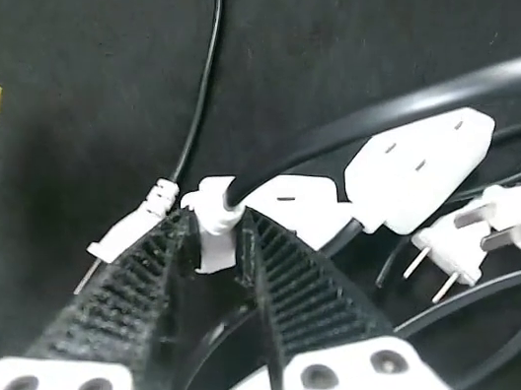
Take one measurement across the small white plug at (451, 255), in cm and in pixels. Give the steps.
Physical size ≈ 2.3 cm
Endpoints: (435, 223), (466, 284)
Apparent size = √((466 - 435)² + (284 - 223)²) = 68 px
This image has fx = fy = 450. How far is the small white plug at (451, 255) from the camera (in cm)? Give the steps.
Depth = focal length · physical size / apparent size = 450 · 2.3 / 68 = 15.2 cm
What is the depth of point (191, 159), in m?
0.18
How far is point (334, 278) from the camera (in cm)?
10.1
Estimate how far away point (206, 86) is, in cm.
18.6
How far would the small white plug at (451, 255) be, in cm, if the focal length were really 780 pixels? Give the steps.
Depth = focal length · physical size / apparent size = 780 · 2.3 / 68 = 26.4 cm
